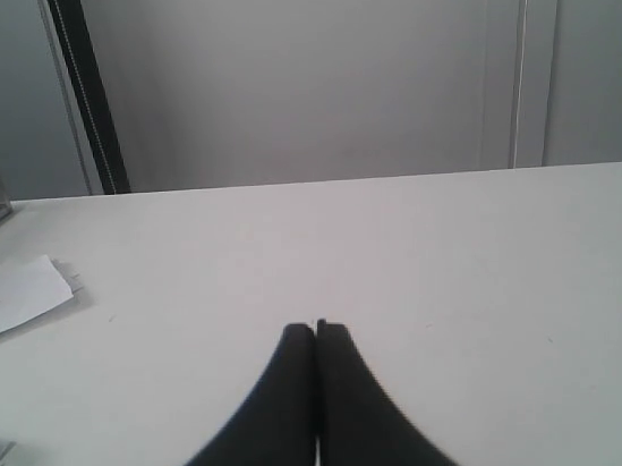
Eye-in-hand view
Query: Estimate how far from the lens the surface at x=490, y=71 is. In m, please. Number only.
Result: 0.927
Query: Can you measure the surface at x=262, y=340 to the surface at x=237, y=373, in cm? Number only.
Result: 4.2
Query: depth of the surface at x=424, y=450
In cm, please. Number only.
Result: 7.3
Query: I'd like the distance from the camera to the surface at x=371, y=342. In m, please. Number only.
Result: 0.448
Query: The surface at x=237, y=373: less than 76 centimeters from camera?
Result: Yes.
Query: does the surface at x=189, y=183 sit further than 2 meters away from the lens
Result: No.
